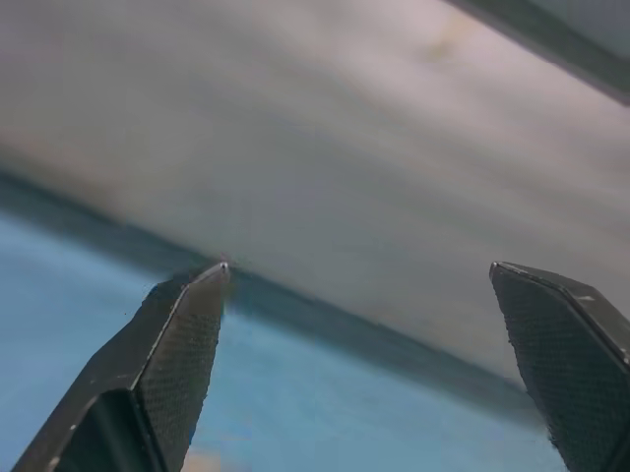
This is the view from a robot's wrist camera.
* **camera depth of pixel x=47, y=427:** 2.2 inches.
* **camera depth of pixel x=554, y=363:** 3.0 inches.
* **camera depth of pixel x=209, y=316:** 3.6 inches.
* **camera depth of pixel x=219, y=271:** 3.8 inches.
